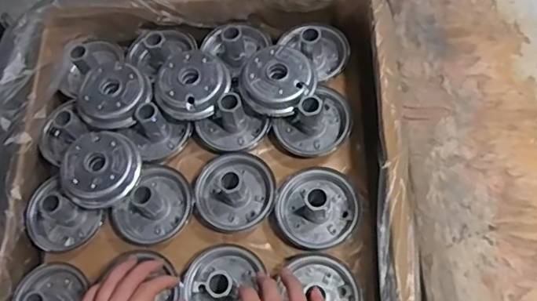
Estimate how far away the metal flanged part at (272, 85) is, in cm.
65.1
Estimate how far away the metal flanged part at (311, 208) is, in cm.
59.2
